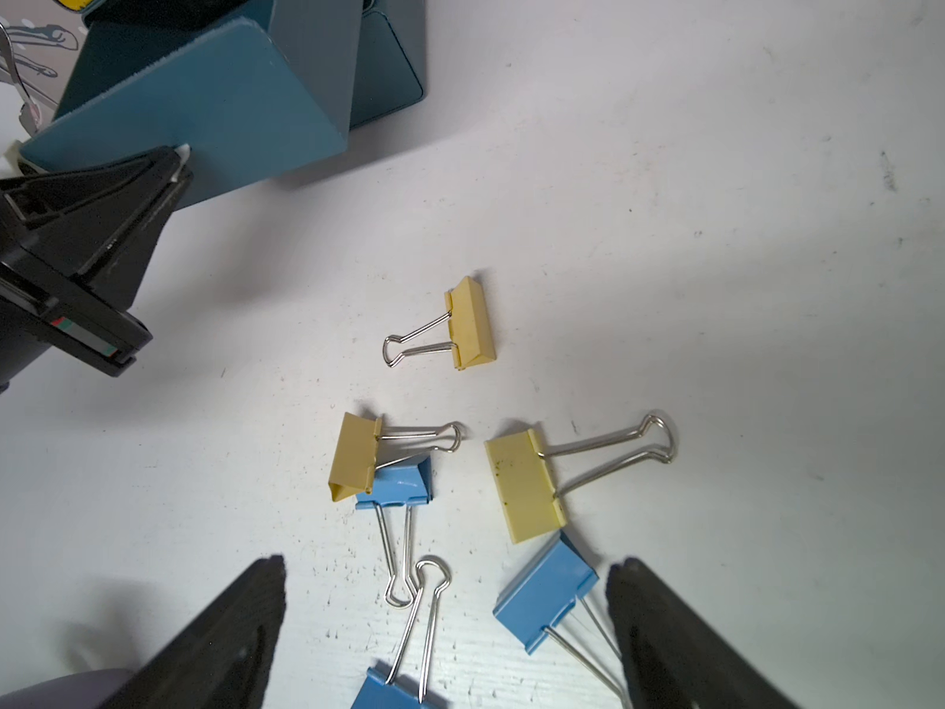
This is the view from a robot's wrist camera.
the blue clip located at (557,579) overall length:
5 cm
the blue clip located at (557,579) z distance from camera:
20 cm
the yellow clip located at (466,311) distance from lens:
26 cm
